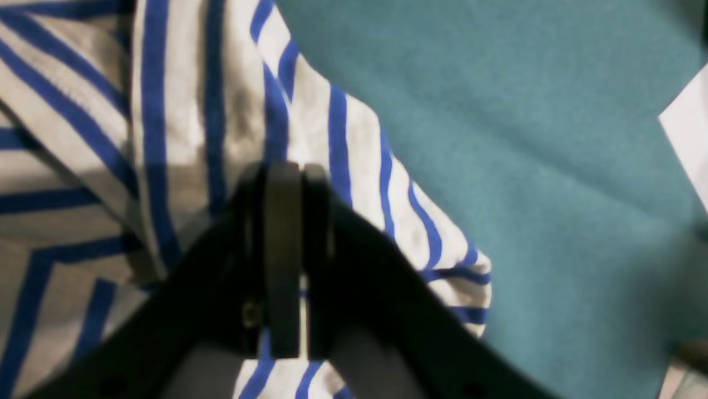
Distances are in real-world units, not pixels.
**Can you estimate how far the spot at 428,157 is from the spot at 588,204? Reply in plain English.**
It's about 88 millimetres.

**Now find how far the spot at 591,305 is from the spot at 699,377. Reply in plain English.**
Just about 96 millimetres.

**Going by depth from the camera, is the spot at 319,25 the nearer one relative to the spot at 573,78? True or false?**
True

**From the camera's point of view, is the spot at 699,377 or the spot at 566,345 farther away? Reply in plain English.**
The spot at 699,377, by depth.

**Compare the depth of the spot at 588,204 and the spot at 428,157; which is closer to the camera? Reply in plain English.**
The spot at 428,157 is in front.

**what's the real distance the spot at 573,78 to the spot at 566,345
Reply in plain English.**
Just about 117 millimetres.

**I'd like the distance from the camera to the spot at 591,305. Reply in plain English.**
About 221 millimetres from the camera.

